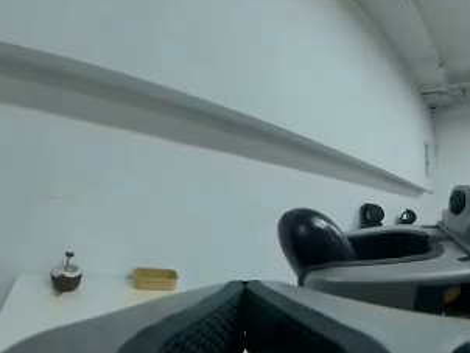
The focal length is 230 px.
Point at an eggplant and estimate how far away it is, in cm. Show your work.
Location: (315, 237)
Opposite edges: (283, 252), (338, 227)
Size in pixels = √((338 - 283)² + (252 - 227)²) = 60 px
Physical size ≈ 3.7 cm
Depth = focal length × physical size / size in pixels = 230 × 3.7 / 60 = 14.2 cm
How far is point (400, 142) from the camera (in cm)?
233.0
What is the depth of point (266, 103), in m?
1.110
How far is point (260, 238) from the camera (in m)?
1.246
